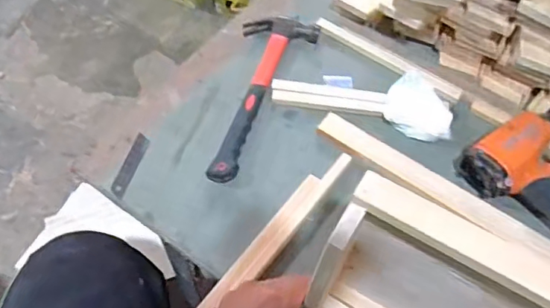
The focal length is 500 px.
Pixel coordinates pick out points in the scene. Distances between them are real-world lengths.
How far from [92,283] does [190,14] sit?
105.8 cm

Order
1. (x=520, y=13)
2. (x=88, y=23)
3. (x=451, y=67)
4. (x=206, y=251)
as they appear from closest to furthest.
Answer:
(x=206, y=251)
(x=520, y=13)
(x=451, y=67)
(x=88, y=23)

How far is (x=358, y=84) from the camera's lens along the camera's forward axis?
685 millimetres

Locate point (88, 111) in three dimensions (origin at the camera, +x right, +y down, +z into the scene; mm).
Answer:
(-451, -102, 1222)

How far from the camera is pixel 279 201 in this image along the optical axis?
0.577m

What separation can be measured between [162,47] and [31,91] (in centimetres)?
34.4

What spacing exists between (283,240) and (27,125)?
903 millimetres

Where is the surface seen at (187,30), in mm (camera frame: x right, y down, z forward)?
(-243, -346, 1398)

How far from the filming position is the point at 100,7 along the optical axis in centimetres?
137.4

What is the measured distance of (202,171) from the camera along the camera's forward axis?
0.582 meters

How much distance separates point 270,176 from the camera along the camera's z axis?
0.591 metres

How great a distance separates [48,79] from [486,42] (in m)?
1.028

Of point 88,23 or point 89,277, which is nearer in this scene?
point 89,277

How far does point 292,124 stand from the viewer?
2.060ft

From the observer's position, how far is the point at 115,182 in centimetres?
57.2

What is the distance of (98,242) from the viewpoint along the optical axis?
53.9 centimetres

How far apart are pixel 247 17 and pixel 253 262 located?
0.360m

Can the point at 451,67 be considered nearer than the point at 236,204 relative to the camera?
No

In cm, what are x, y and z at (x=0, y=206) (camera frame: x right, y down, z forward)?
(-58.1, 11.1, 107.8)

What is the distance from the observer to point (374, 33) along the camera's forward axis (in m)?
0.696

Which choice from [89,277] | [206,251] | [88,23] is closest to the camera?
[89,277]

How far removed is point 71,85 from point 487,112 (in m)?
1.003
